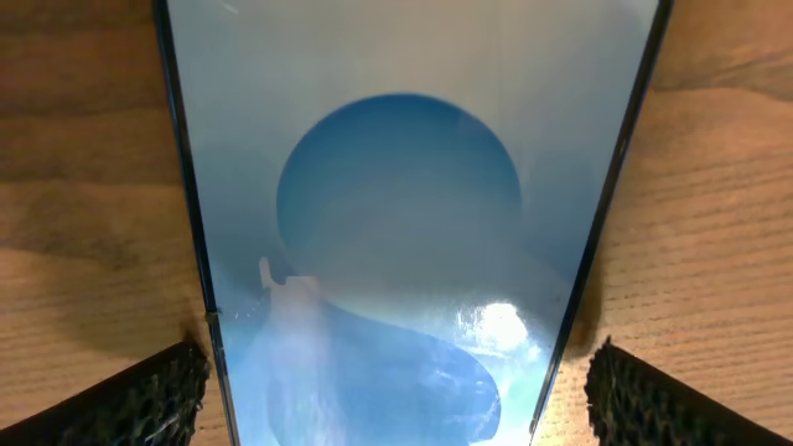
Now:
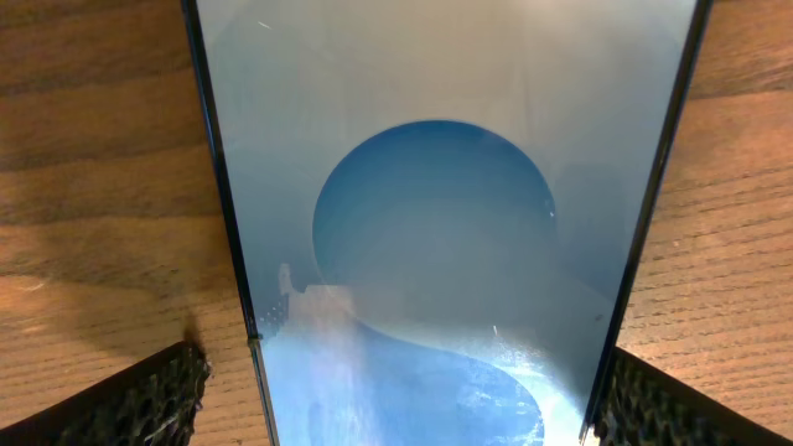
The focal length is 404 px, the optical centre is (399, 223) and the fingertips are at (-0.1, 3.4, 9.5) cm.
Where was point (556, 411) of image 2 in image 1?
[513, 390]
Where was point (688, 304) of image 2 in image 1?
[640, 290]
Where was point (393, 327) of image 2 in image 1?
[357, 305]
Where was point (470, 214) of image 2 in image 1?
[436, 194]
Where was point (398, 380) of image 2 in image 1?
[360, 360]
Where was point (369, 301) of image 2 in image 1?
[335, 280]
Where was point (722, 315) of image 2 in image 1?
[671, 301]
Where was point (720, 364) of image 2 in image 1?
[667, 348]
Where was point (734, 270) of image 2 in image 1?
[683, 259]
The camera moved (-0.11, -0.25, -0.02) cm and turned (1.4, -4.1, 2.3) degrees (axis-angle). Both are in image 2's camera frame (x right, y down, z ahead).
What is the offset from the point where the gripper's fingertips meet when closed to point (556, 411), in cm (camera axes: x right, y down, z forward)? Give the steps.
Same point in image 1: (513, 390)
Lens distortion: small
Without the rotation = (513, 390) rotated by (-1.4, 4.1, -2.3) degrees = (553, 400)
Disparity in y = 400 − 411 = -11 px
Pixels from centre = 400 − 223 = 177 px
Depth = (focal length × move down − pixels from centre × move ahead) / disparity = (404 × (-0.25) − 177 × (-0.02)) / (-11) = (-101 − (-3.54)) / (-11) = -97.46 / (-11) = 8.9 cm
Right of the camera = (x − centre x) × depth / focal length = (556 − 399) × 8.9 / 404 = 3.5 cm
Down from the camera = (y − centre y) × depth / focal length = (411 − 223) × 8.9 / 404 = 4.1 cm
From the fingertips = (right, down, depth) − fingertips = (3.5, 4.1, 8.9) − (-0.1, 3.4, 9.5) = (3.6, 0.7, -0.6) cm
Is that point where the fingertips would close? maybe
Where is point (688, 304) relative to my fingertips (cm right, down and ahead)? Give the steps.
Same point in image 1: (640, 290)
Lens distortion: small
Without the rotation = (640, 290) rotated by (-1.4, 4.1, -2.3) degrees = (685, 293)
Disparity in y = 293 − 304 = -11 px
Pixels from centre = 293 − 223 = 70 px
Depth = (focal length × move down − pixels from centre × move ahead) / disparity = (404 × (-0.25) − 70 × (-0.02)) / (-11) = (-101 − (-1.4)) / (-11) = -99.6 / (-11) = 9.1 cm
Right of the camera = (x − centre x) × depth / focal length = (688 − 399) × 9.1 / 404 = 6.5 cm
Down from the camera = (y − centre y) × depth / focal length = (304 − 223) × 9.1 / 404 = 1.8 cm
From the fingertips = (right, down, depth) − fingertips = (6.5, 1.8, 9.1) − (-0.1, 3.4, 9.5) = (6.6, -1.6, -0.4) cm
Is that point where the fingertips would close? no
